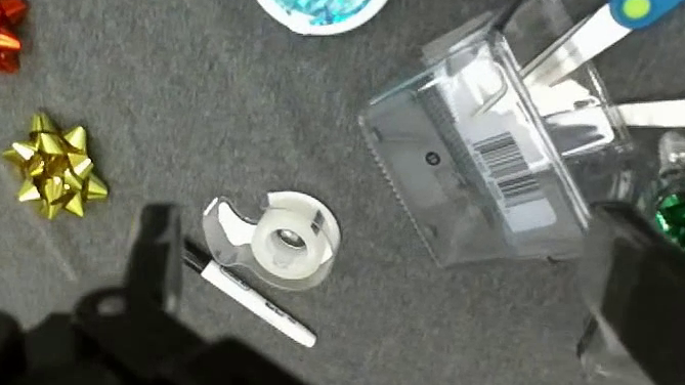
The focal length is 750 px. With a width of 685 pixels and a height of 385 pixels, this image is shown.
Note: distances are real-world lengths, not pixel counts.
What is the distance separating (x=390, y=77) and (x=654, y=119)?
0.12 metres

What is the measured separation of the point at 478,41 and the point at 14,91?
1.035 ft

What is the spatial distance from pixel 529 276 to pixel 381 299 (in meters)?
0.09

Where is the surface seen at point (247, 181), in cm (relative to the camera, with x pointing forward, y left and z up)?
(44.3, 5.7, 0.6)

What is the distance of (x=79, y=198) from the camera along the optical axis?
46.4 cm

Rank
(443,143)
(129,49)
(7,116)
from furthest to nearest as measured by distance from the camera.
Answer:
1. (7,116)
2. (129,49)
3. (443,143)

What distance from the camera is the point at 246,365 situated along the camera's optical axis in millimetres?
94

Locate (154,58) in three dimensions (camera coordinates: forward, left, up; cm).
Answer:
(41.9, 10.8, 7.7)

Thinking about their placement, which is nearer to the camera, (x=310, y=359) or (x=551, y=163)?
(x=551, y=163)

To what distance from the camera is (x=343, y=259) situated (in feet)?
1.49

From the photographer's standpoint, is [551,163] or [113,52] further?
[113,52]

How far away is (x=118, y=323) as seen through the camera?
0.357ft

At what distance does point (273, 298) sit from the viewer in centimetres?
48.4

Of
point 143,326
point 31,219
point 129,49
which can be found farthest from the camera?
point 31,219

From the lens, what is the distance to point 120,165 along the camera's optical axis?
0.46 metres

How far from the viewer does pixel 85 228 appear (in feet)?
1.62

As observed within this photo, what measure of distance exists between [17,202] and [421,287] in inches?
10.92

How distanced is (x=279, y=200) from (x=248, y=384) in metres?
0.35

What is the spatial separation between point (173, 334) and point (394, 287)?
355mm

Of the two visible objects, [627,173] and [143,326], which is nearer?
[143,326]

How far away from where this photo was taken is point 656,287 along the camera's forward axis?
0.14 meters

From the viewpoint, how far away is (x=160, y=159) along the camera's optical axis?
1.477ft

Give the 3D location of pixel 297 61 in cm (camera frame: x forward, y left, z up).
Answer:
(39.7, 2.4, 7.0)
